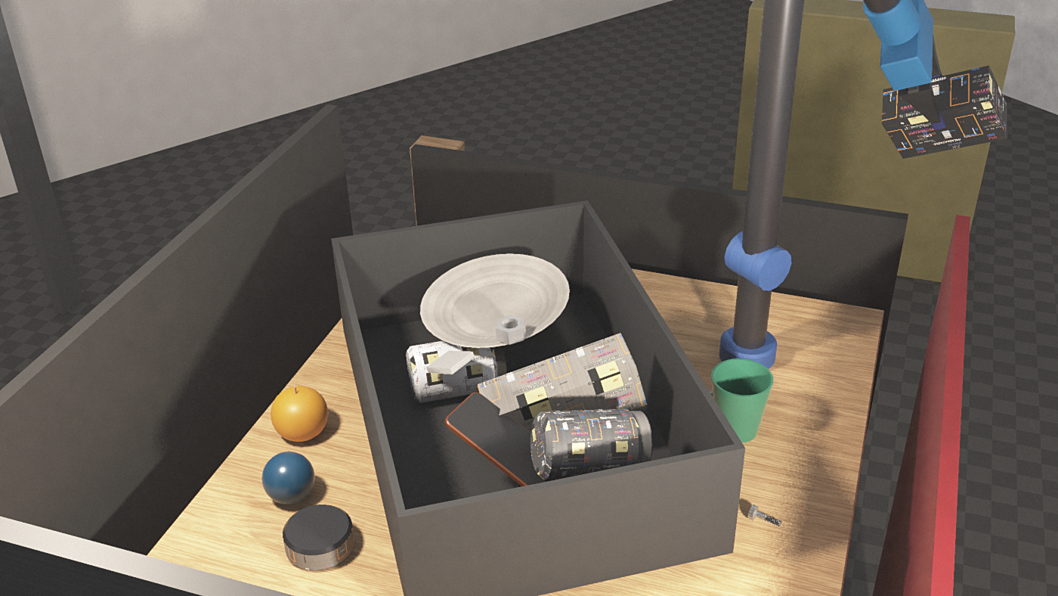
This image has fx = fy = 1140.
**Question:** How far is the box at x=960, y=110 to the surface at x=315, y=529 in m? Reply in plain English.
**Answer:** About 1.08 metres, straight-line.

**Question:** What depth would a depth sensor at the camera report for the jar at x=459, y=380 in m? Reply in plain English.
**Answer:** Approximately 1.61 metres.

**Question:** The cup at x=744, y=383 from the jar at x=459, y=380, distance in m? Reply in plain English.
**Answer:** approx 0.40 metres

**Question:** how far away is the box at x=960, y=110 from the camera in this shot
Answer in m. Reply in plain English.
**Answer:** 1.66 metres from the camera.

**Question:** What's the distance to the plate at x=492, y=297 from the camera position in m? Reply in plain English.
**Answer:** Close to 1.70 metres.

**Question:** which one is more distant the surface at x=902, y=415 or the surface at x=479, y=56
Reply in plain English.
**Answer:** The farther one is the surface at x=479, y=56.

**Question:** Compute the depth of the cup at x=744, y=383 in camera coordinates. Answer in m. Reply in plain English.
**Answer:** Close to 1.58 metres.

